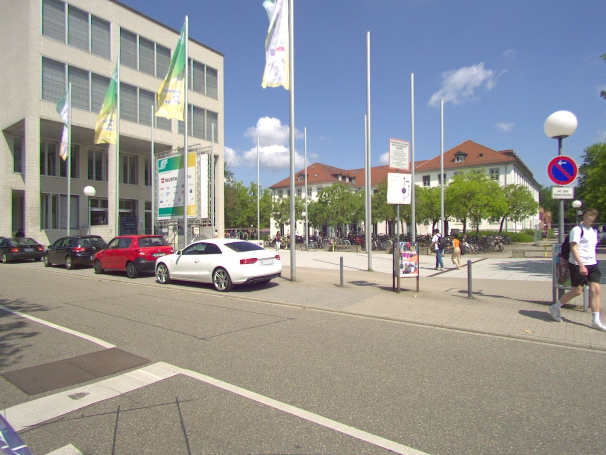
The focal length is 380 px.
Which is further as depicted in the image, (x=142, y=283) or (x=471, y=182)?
(x=471, y=182)

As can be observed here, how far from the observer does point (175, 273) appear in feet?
36.9

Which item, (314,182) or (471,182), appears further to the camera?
(314,182)

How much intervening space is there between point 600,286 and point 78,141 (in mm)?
34448

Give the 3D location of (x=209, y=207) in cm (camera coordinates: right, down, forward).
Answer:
(-440, -90, 1752)

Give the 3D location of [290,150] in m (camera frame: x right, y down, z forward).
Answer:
(-0.40, -2.33, 11.77)

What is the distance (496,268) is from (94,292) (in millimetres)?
15564

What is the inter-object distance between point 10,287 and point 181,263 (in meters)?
5.04

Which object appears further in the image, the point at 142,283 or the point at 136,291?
the point at 142,283

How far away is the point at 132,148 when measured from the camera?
3312 centimetres

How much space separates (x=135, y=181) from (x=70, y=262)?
21.7 m

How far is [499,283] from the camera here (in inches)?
459

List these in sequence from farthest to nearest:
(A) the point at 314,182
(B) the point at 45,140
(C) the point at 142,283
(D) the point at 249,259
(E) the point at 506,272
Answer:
(A) the point at 314,182 > (B) the point at 45,140 > (E) the point at 506,272 > (C) the point at 142,283 > (D) the point at 249,259

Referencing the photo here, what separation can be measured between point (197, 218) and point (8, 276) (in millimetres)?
7463

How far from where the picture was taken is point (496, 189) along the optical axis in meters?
28.0

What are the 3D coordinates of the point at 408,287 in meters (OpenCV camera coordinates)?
(2.93, 1.61, 10.62)

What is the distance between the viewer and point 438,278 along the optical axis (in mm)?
13067

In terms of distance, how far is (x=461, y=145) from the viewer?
64.7 metres

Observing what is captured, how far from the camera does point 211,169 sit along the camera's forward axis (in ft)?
57.4

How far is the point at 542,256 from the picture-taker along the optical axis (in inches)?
919

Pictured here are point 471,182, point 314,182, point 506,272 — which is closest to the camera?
point 506,272

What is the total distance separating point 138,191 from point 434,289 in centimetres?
3243

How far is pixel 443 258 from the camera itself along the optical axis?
654 inches
